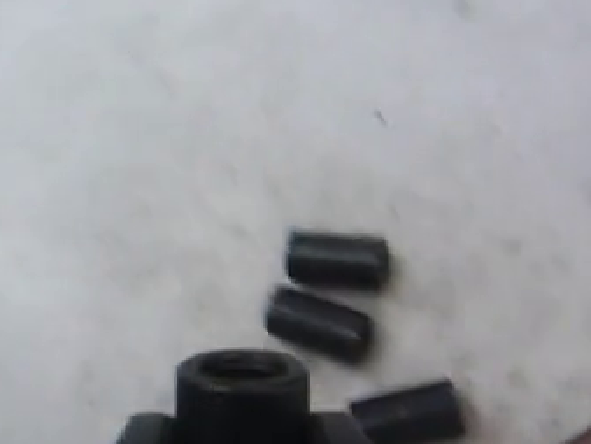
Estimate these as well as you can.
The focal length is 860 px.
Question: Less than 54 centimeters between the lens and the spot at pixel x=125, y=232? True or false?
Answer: true

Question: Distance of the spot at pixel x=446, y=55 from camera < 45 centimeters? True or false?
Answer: true

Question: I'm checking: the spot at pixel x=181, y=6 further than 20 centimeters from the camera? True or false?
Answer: true

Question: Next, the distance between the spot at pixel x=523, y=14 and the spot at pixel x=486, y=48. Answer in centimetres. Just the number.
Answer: 1.8

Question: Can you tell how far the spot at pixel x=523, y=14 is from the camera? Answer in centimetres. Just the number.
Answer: 32.7

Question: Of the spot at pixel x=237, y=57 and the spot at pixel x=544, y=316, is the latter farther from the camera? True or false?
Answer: false

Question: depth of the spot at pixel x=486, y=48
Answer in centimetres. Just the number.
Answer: 32.6

